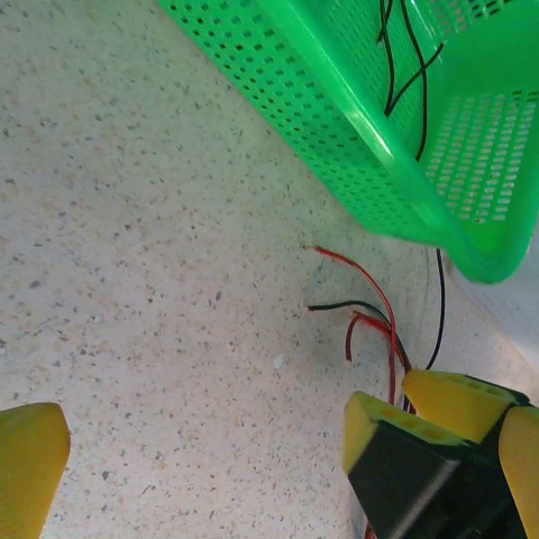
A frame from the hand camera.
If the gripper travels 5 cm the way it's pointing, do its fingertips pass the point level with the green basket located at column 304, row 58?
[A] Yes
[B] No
[B]
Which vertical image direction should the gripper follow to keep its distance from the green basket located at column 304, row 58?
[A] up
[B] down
[B]
